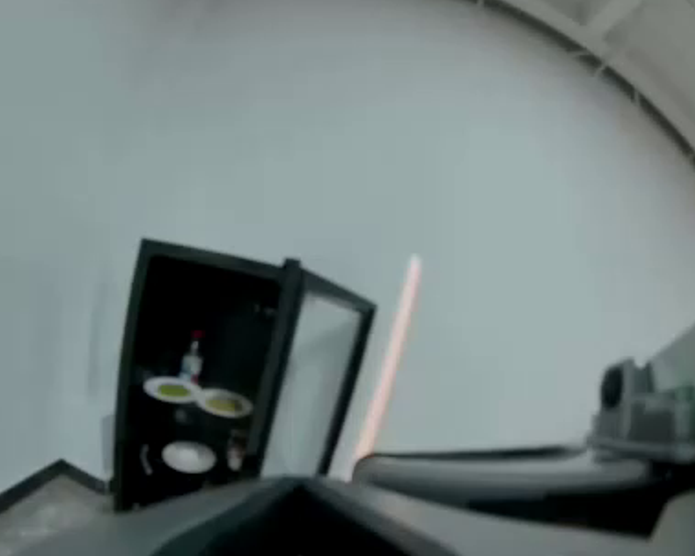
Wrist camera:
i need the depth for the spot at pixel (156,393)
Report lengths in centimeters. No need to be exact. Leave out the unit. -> 53
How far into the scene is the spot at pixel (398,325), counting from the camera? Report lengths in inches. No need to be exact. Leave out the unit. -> 36
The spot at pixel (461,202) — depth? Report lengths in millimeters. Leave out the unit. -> 989
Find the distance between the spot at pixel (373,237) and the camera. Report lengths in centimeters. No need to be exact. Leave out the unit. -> 94
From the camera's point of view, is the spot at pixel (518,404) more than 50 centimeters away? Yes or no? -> Yes.
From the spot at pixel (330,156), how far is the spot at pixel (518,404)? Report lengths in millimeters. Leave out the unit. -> 1129
